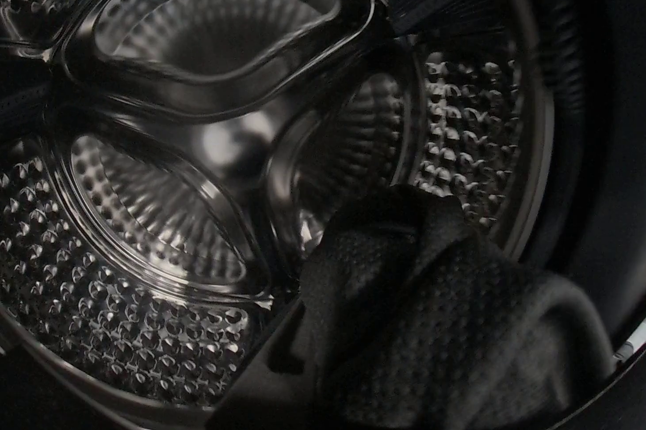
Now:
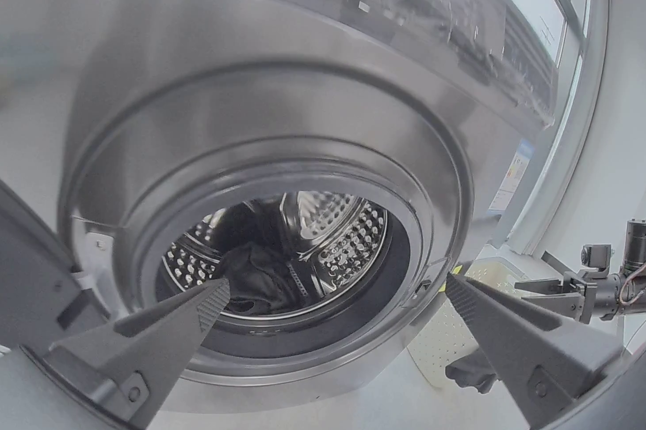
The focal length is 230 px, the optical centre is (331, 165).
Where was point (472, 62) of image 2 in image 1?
out of view
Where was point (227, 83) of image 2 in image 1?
out of view
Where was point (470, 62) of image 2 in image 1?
out of view
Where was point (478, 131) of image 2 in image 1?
out of view
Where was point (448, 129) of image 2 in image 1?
out of view
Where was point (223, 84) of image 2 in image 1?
out of view
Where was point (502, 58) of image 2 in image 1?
out of view
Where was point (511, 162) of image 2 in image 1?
out of view
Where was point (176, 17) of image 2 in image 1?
out of view
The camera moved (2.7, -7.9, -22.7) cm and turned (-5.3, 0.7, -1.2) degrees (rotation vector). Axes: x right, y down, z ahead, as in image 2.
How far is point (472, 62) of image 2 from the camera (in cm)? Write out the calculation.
Same point in image 1: out of view, so can't triangulate
Estimated depth ≈ 16.0 cm
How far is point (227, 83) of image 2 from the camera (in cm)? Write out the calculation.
Same point in image 1: out of view, so can't triangulate
Estimated depth ≈ 12.1 cm
